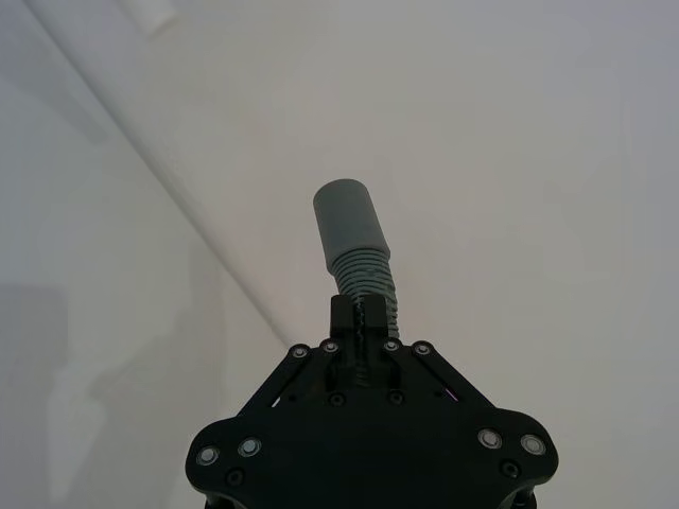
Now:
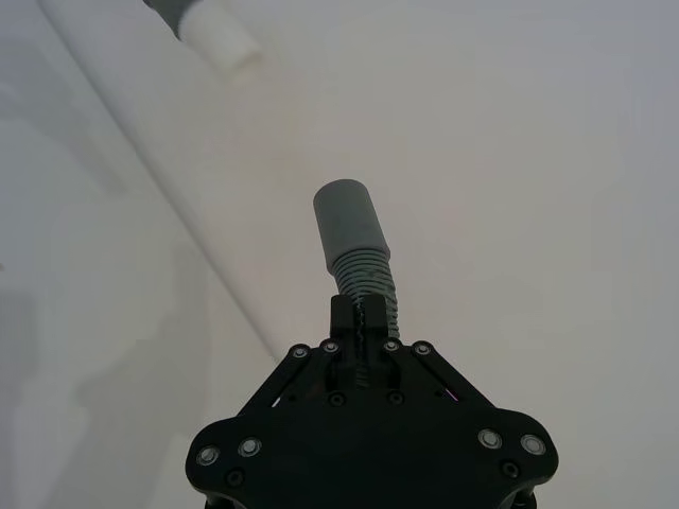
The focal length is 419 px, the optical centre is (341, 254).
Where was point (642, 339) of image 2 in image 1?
[657, 282]
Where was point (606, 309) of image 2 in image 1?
[618, 253]
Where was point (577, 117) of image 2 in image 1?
[580, 48]
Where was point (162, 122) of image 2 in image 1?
[140, 95]
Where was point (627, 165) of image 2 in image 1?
[637, 97]
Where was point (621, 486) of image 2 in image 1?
[638, 430]
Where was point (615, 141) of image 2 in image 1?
[623, 71]
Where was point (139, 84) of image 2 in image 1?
[110, 56]
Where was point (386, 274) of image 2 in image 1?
on the gripper
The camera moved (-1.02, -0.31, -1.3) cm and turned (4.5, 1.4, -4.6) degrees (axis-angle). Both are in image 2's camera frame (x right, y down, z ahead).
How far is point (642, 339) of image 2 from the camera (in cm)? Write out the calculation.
Same point in image 1: (657, 282)
Lens distortion: small
Without the rotation = (657, 282) rotated by (-4.5, -1.4, 4.6) degrees = (640, 339)
Parallax in x = 640 − 642 = -2 px, too small to triangulate
Depth ≈ 32.6 cm
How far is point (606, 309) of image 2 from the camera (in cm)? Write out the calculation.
Same point in image 1: (618, 253)
Lens distortion: small
Without the rotation = (618, 253) rotated by (-4.5, -1.4, 4.6) degrees = (603, 307)
Parallax in x = 603 − 606 = -3 px, too small to triangulate
Depth ≈ 33.0 cm
